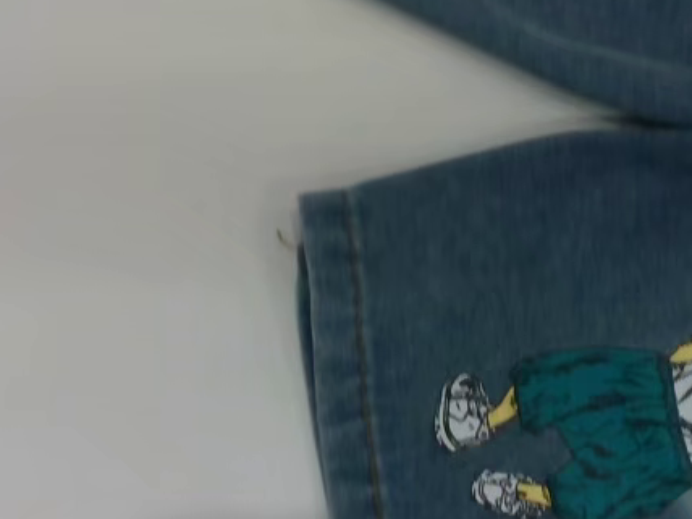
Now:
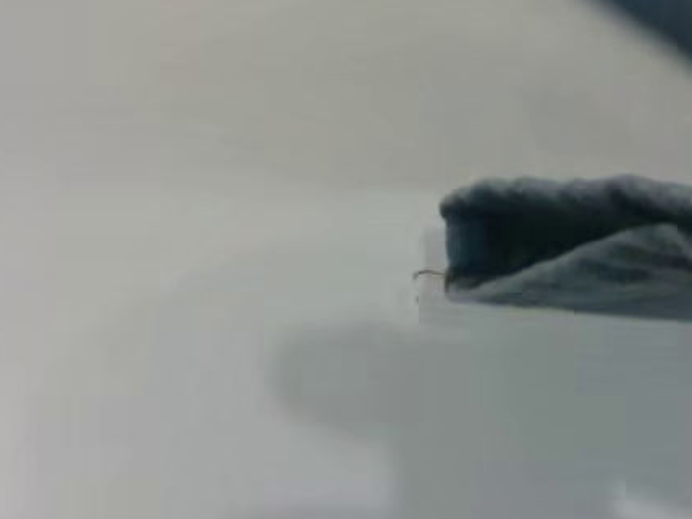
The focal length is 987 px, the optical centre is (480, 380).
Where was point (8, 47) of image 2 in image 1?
out of view
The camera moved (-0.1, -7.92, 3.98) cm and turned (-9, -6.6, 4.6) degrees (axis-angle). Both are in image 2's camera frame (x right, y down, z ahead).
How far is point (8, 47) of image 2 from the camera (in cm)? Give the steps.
Same point in image 1: out of view, so can't triangulate
Estimated depth ≈ 26.1 cm
